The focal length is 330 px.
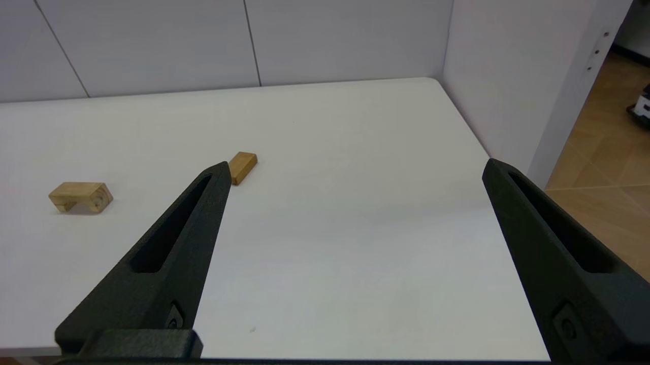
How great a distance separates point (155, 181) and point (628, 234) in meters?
1.897

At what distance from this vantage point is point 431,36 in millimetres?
646

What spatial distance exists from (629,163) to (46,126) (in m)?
2.565

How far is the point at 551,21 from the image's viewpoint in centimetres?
31.4

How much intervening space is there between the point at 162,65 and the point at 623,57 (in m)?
3.967

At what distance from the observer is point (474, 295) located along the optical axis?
28.6 cm

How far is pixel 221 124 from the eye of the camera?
0.586m

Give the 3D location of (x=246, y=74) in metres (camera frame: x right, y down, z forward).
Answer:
(-0.169, -0.235, 0.696)

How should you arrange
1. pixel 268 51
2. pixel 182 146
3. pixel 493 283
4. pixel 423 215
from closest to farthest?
pixel 493 283
pixel 423 215
pixel 182 146
pixel 268 51

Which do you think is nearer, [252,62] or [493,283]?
[493,283]

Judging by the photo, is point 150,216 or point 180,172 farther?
point 180,172

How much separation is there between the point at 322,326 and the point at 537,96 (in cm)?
31.7

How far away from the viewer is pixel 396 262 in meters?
0.320

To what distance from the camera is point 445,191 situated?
398 millimetres

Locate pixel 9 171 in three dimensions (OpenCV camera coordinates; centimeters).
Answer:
(-48.6, -2.1, 50.3)

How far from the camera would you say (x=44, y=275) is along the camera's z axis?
33.7 centimetres

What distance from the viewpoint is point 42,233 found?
0.389 meters
